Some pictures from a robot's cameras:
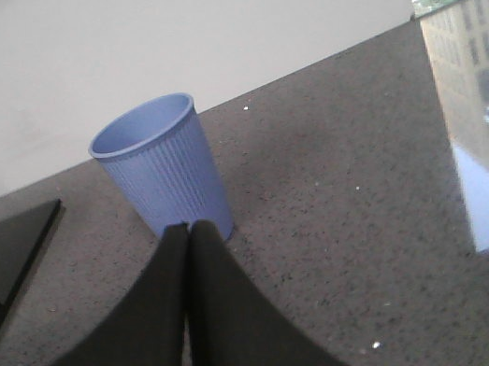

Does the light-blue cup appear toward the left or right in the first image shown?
left
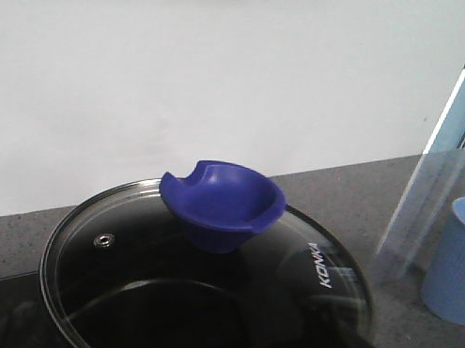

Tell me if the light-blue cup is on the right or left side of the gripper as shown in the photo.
right
